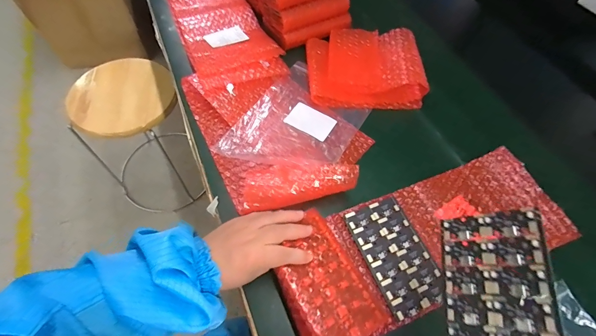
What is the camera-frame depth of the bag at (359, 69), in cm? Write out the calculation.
Opposite edges: (307, 72), (424, 70)
Physical size across the view ≈ 20.1 cm
Apparent size = sqrt((424 - 307)^2 + (72 - 70)^2) = 117 px
Focal length ≈ 300 px
Depth = focal length * physical size / apparent size = 300 * 20.1 / 117 = 51.5 cm
